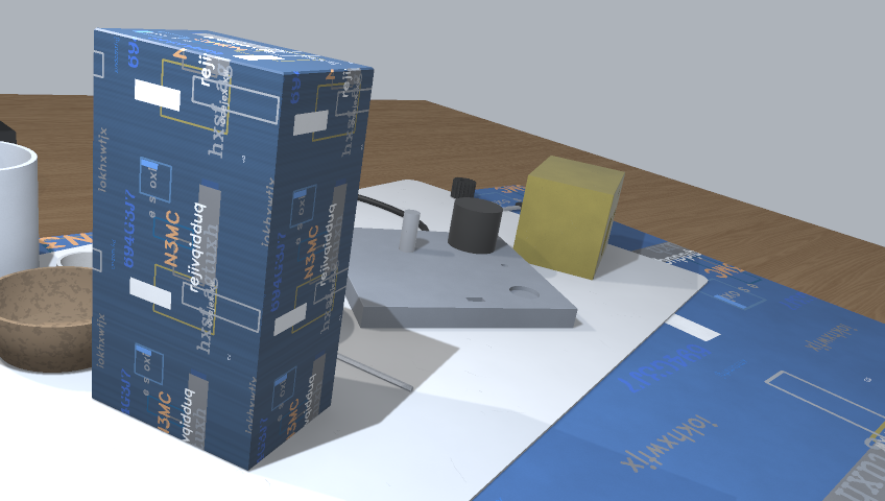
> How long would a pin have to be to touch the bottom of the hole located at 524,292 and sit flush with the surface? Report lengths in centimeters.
0.3 cm
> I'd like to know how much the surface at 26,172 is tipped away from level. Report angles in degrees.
90 deg
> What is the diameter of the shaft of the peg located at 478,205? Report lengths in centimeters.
4.1 cm
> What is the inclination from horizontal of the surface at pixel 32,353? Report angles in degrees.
75 deg
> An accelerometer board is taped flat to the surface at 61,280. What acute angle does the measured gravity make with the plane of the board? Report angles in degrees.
5 deg
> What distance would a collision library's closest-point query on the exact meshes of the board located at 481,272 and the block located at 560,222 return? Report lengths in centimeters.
0.9 cm
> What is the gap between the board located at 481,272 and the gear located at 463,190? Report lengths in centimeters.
15.3 cm
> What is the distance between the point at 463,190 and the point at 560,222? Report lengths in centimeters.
19.5 cm
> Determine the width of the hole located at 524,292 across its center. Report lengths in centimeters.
2.3 cm
